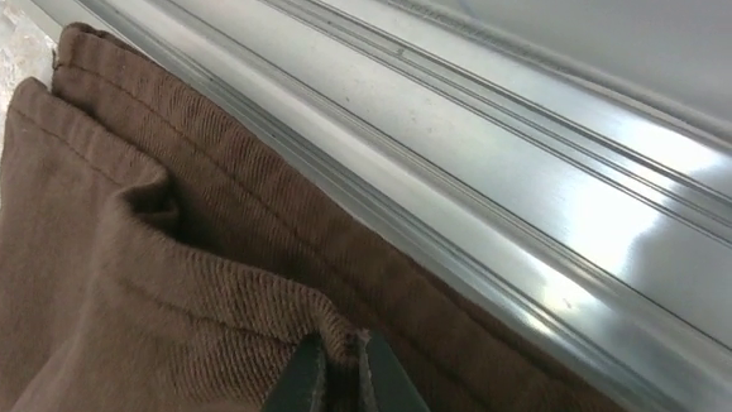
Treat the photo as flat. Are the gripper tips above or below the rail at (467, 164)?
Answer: below
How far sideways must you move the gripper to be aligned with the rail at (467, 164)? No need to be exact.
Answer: 4 centimetres to the right
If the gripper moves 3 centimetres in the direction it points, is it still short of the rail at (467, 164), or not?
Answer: yes
